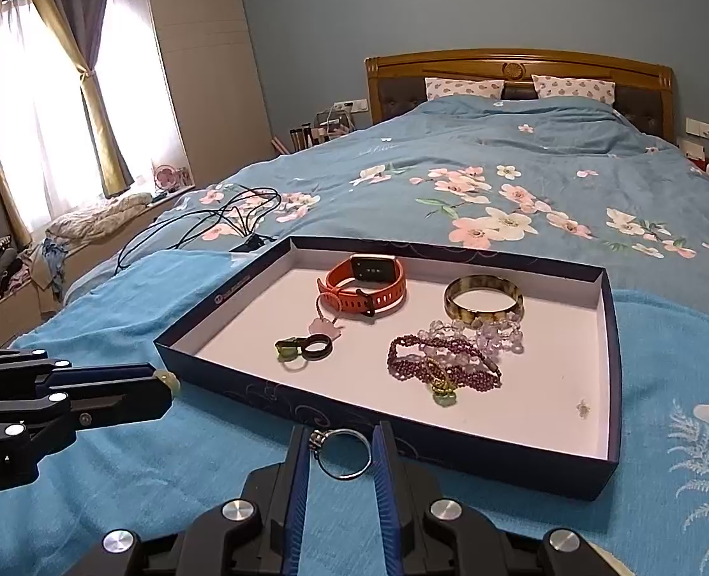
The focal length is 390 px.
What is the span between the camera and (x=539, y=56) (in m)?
1.669

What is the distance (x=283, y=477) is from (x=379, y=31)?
2.630 m

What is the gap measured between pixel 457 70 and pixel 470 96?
9.94 inches

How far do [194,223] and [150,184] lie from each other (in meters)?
1.881

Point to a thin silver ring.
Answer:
(344, 476)

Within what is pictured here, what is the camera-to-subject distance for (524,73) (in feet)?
5.727

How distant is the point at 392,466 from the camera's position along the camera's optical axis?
9.2cm

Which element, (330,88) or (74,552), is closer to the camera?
(74,552)

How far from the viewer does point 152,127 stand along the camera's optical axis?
228.6cm

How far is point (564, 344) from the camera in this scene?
0.239 meters

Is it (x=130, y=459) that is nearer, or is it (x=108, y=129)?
(x=130, y=459)

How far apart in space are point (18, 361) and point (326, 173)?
41.39 inches

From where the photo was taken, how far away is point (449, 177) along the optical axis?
2.489 feet

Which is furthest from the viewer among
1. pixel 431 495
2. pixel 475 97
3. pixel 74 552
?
pixel 475 97

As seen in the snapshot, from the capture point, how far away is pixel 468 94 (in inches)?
72.34

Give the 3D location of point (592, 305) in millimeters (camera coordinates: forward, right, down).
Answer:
(269, 188, 8)

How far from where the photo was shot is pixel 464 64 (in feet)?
6.208

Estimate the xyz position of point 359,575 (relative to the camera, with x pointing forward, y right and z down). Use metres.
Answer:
(0.133, 0.003, 0.120)
